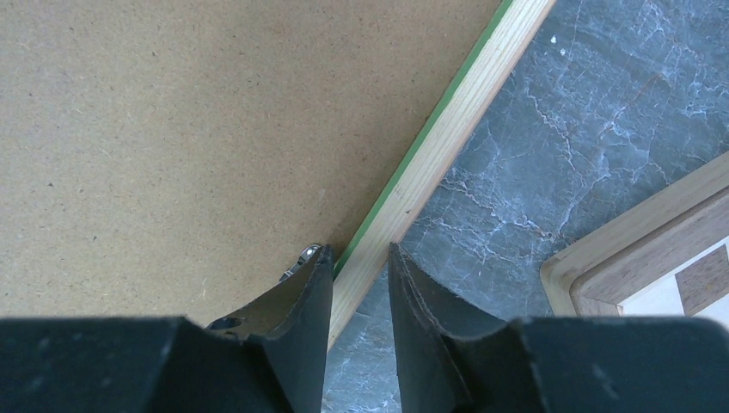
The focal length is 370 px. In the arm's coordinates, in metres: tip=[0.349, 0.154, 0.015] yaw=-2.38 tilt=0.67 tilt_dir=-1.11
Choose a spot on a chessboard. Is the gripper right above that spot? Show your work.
Chessboard: pixel (646, 268)
Spot straight below the gripper: (359, 250)
Error right in the image ≈ 0.138 m
Error up in the image ≈ -0.018 m
Image right, in the arm's axes = (cos(yaw), sin(yaw)) = (cos(-2.38), sin(-2.38)) = (-0.724, -0.690)
Image up, in the arm's axes = (-sin(yaw), cos(yaw)) = (0.690, -0.724)
Move = error right × image right + error up × image up = 0.138 × (-0.724, -0.690) + (-0.018) × (0.690, -0.724) = (-0.112, -0.082) m
New position = tip + move = (0.349, 0.154) + (-0.112, -0.082) = (0.237, 0.072) m
Distance to move = √((-0.112)² + (-0.082)²) = 0.139 m
Lined up (within 0.02 m)? 0.139 ≥ 0.02, so no
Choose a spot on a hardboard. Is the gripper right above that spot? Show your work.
Hardboard: pixel (211, 120)
Spot straight below the gripper: (359, 250)
Error right in the image ≈ -0.052 m
Error up in the image ≈ 0.051 m
Image right, in the arm's axes = (cos(yaw), sin(yaw)) = (cos(-2.38), sin(-2.38)) = (-0.724, -0.690)
Image up, in the arm's axes = (-sin(yaw), cos(yaw)) = (0.690, -0.724)
Move = error right × image right + error up × image up = -0.052 × (-0.724, -0.690) + 0.051 × (0.690, -0.724) = (0.073, -0.001) m
New position = tip + move = (0.349, 0.154) + (0.073, -0.001) = (0.422, 0.153) m
Distance to move = √(0.073² + (-0.001)²) = 0.073 m
Lined up (within 0.02 m)? 0.073 ≥ 0.02, so no
